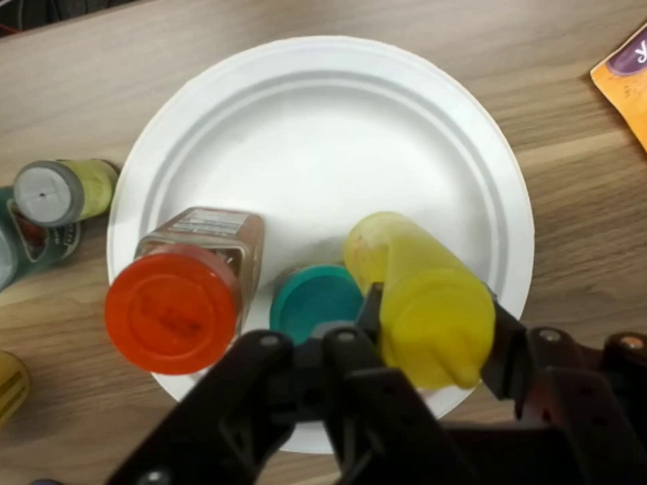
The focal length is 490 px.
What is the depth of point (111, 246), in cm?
24.8
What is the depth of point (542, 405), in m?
0.106
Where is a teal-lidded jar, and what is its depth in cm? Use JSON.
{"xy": [318, 297], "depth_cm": 22.4}
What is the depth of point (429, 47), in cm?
25.1
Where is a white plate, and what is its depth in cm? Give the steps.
Location: (323, 132)
Edges: (115, 192), (519, 171)
Apparent span = √((519 − 115)² + (192 − 171)²) = 405 px
Physical span ≈ 20.0 cm
Distance from the camera = focal length × physical span / apparent span = 490 × 20.0 / 405 = 24.2 cm
